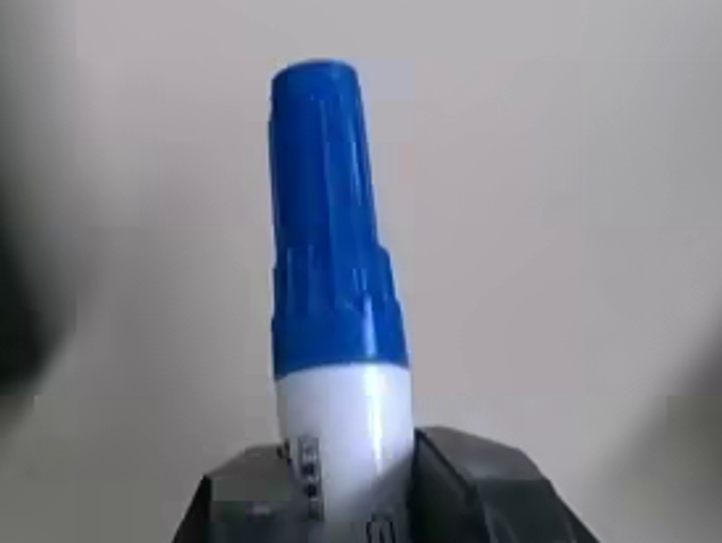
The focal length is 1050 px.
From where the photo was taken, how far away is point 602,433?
16.8 centimetres

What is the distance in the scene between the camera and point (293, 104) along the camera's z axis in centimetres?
10.8

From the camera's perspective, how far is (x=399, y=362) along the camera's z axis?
101 mm

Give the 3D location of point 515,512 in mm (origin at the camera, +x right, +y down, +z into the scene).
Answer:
(12, 18, 79)

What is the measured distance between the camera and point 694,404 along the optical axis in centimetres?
17.0

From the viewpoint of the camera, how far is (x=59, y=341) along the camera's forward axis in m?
0.175

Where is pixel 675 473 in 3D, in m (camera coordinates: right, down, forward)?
(0.048, 0.031, 0.164)

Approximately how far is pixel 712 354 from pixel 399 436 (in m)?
0.093

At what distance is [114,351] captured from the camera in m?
0.174

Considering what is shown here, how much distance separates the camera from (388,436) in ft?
0.318

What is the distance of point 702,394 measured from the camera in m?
0.171

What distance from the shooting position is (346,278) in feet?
0.332

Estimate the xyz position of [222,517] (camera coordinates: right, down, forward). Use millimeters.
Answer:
(-11, 20, 80)
